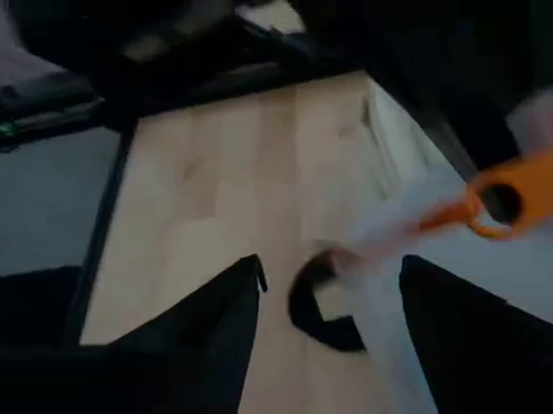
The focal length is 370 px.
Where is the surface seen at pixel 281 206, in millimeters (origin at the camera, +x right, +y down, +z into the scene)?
(5, -1, 354)

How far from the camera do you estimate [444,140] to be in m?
0.097

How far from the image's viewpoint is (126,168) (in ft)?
1.452

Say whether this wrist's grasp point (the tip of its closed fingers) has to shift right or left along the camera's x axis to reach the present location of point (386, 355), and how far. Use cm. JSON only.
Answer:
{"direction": "right", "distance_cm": 6.3}

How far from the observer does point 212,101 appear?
46.4cm

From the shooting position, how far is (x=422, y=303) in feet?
0.287

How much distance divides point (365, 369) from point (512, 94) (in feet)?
0.749

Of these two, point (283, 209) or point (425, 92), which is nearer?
point (425, 92)

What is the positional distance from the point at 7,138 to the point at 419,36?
0.621m

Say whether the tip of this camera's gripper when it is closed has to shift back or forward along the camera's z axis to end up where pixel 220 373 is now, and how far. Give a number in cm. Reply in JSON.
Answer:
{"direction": "back", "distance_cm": 3.9}

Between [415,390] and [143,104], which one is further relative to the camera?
[143,104]

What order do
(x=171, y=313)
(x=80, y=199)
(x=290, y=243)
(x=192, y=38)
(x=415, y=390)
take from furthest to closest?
(x=80, y=199) → (x=290, y=243) → (x=415, y=390) → (x=192, y=38) → (x=171, y=313)

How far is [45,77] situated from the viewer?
56.6 cm

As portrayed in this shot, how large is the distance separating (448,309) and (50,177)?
20.04 inches

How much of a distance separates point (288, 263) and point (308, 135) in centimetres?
14.5

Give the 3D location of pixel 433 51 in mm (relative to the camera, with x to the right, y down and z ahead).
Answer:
(35, -35, 83)

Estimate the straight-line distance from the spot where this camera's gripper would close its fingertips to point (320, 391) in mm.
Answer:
191

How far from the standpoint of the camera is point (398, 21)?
0.082 metres

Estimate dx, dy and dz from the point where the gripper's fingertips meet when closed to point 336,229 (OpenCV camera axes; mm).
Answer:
(38, 1, 217)

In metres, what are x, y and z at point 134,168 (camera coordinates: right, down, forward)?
(-0.164, -0.045, 0.439)

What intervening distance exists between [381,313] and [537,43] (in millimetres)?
229

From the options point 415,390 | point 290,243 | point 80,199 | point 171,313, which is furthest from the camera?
point 80,199

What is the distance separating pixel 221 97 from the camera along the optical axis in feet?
1.503

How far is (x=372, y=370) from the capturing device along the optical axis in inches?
10.24

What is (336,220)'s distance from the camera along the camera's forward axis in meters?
0.330

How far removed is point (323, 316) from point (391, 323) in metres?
0.051
